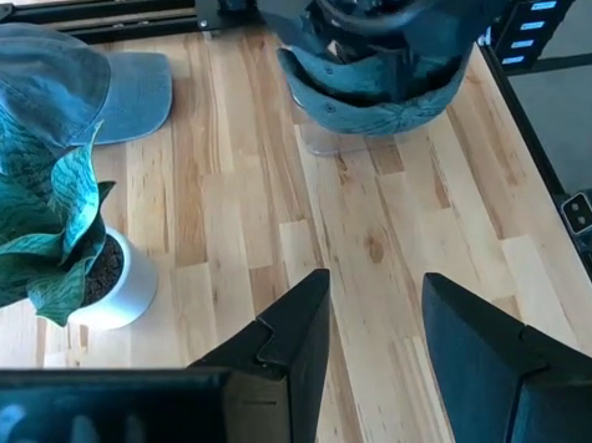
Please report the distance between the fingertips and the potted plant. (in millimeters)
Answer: 338 millimetres, roughly.
